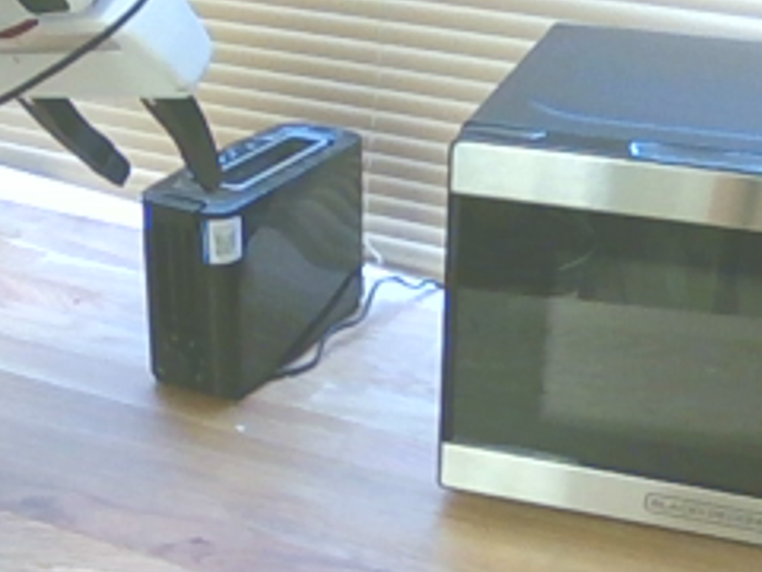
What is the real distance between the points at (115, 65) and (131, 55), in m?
0.019
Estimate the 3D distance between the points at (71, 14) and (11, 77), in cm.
11.7
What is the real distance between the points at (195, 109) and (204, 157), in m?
0.033
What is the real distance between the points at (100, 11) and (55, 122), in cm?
16.4
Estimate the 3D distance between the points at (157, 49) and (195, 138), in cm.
9.9
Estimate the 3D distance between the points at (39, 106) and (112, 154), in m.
0.063
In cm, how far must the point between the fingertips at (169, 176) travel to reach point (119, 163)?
4.1
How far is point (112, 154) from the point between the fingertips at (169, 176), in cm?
4.4
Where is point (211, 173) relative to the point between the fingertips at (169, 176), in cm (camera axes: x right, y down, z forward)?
3.3, 0.5, -3.9
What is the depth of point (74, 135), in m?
0.825
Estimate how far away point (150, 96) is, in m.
0.750
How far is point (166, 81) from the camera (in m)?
0.716
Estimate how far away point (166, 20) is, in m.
0.689
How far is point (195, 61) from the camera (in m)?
0.708
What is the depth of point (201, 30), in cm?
71.0
